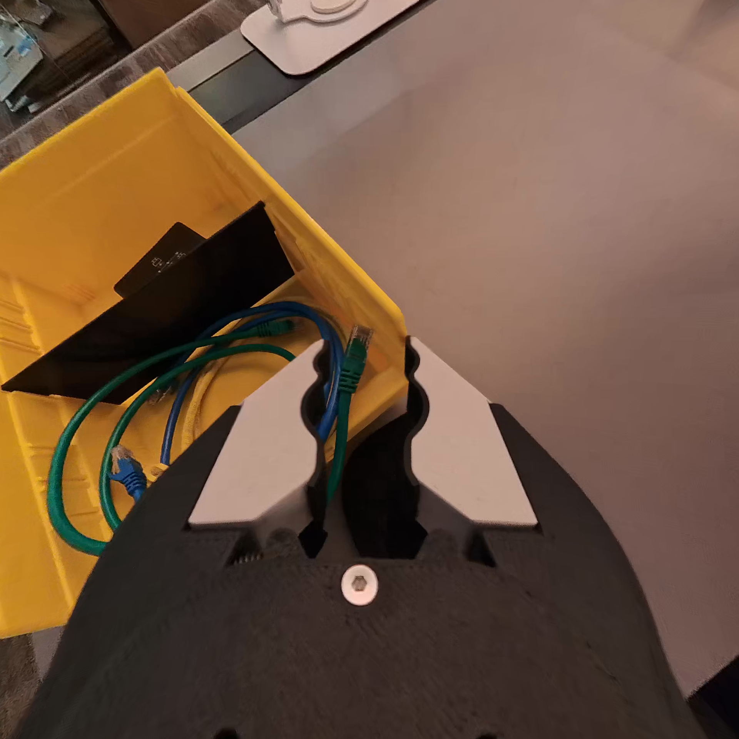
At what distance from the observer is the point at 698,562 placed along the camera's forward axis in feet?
0.574

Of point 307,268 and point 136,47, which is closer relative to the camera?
point 307,268

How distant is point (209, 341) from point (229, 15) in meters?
2.651

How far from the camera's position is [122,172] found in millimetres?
256

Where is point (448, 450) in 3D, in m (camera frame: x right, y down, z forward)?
(0.020, 0.021, 0.079)

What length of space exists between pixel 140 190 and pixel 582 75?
0.424 metres

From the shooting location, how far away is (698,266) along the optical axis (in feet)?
0.738

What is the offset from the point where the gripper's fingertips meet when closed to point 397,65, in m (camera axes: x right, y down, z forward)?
(0.032, -0.323, 0.192)

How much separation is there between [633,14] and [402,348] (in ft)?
1.477

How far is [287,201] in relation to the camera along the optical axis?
169 mm

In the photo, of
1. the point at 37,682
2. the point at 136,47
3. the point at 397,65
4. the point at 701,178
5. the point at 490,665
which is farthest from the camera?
the point at 136,47

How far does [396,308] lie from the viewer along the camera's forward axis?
0.138 metres

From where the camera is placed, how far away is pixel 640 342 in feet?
0.708

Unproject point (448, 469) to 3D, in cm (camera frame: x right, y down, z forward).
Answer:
(1.9, 2.4, 7.4)

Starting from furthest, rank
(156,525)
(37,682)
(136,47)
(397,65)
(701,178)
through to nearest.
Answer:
(136,47) > (37,682) > (397,65) > (701,178) > (156,525)

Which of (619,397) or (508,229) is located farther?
(508,229)

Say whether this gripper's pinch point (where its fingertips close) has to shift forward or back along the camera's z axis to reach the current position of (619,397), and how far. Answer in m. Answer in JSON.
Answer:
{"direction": "forward", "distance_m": 0.055}

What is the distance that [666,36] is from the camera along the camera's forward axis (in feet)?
0.966

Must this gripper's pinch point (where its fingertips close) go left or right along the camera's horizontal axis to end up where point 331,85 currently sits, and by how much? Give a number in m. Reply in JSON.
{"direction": "left", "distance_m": 0.042}

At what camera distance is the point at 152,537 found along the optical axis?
61mm

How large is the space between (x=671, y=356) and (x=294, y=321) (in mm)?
274

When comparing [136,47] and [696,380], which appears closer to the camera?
[696,380]

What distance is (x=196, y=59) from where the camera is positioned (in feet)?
1.351

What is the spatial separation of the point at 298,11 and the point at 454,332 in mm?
477

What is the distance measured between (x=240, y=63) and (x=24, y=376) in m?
0.444

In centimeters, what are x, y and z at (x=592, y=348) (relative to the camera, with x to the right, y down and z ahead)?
(15.8, -1.5, 22.0)

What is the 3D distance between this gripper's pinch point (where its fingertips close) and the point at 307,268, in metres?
0.104
